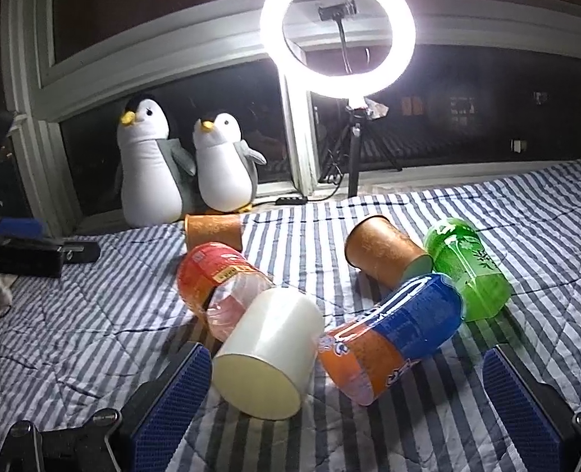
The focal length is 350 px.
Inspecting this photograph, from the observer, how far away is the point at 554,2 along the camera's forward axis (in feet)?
1.666

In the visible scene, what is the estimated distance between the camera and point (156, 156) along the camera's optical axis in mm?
684

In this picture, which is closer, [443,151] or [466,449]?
[466,449]

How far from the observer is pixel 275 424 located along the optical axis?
0.816 feet

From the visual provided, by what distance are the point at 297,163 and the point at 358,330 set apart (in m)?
0.567

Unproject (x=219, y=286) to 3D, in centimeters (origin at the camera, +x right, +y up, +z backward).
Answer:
(-6.6, -4.6, -31.3)

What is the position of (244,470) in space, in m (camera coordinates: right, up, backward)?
(-0.041, -0.171, -0.213)

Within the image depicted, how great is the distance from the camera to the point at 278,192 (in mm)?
792

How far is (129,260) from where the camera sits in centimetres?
59.7

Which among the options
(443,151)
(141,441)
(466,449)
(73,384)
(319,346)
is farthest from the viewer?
(443,151)

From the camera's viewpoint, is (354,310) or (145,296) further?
(145,296)

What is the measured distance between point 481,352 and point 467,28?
65.6 centimetres

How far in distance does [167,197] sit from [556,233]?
0.729 metres

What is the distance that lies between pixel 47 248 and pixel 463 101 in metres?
0.813

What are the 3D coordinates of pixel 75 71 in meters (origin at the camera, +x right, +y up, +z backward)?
(-0.557, 0.406, -0.675)

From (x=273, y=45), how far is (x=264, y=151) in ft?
0.907

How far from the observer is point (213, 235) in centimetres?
51.6

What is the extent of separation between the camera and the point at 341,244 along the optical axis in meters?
0.507

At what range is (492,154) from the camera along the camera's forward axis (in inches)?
28.96

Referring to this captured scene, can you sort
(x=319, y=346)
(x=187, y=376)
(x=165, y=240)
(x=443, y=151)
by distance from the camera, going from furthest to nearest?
(x=443, y=151)
(x=165, y=240)
(x=319, y=346)
(x=187, y=376)

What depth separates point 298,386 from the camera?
0.231m

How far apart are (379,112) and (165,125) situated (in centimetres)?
45.1

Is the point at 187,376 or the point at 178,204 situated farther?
the point at 178,204
